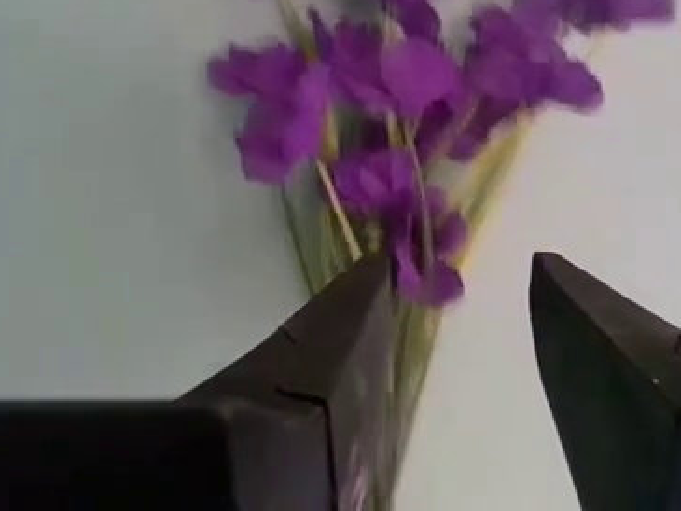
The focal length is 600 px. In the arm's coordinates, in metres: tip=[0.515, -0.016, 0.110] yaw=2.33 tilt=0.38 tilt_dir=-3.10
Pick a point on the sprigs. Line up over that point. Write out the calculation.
Sprigs: at (398, 82)
Where the gripper would land: (381, 223)
Error right in the picture ≈ 0.000 m
Error up in the picture ≈ 0.040 m
Picture right, in the arm's axes = (cos(yaw), sin(yaw)) = (cos(2.33), sin(2.33)) = (-0.688, 0.725)
Picture up, in the arm's axes = (-sin(yaw), cos(yaw)) = (-0.725, -0.688)
Move = error right × picture right + error up × picture up = 0.000 × (-0.688, 0.725) + 0.040 × (-0.725, -0.688) = (-0.029, -0.028) m
Target = tip + move = (0.515, -0.016) + (-0.029, -0.028) = (0.486, -0.044) m
Distance to move = √((-0.029)² + (-0.028)²) = 0.040 m
Lined up to begin with (within 0.02 m)? 0.040 ≥ 0.02, so no
